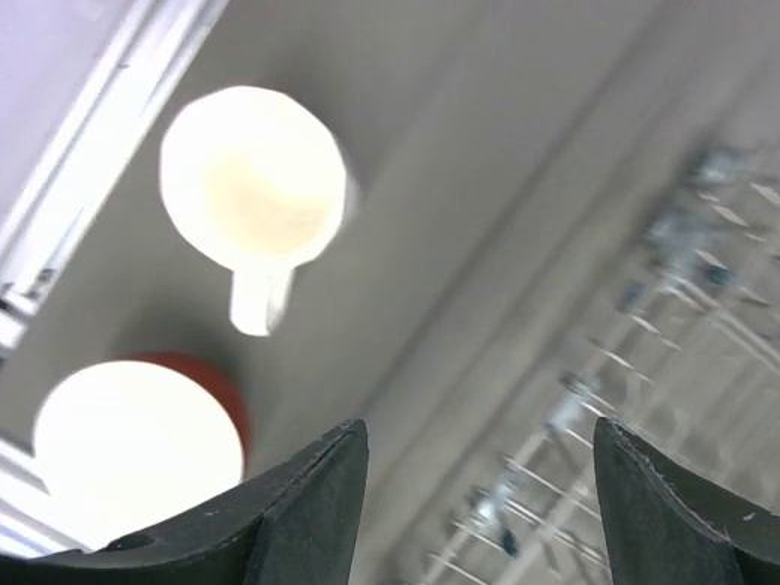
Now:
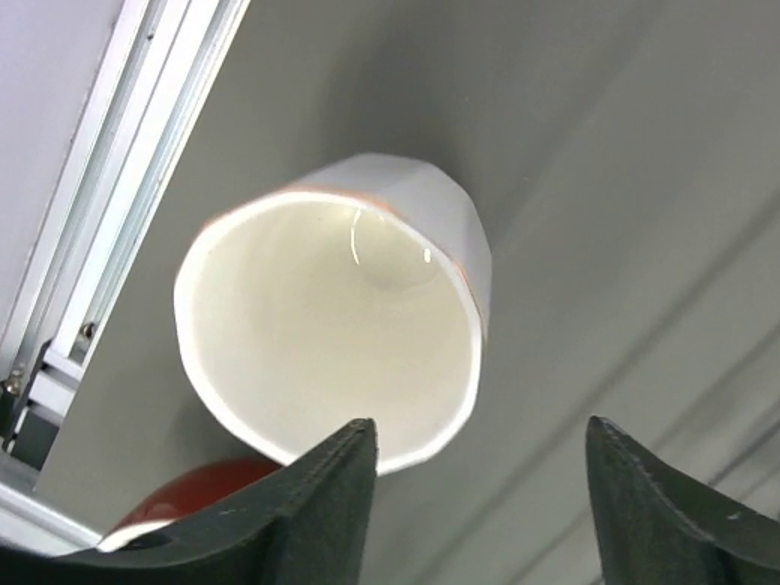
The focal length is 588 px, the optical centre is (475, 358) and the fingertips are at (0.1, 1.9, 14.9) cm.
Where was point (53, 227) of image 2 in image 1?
[28, 194]
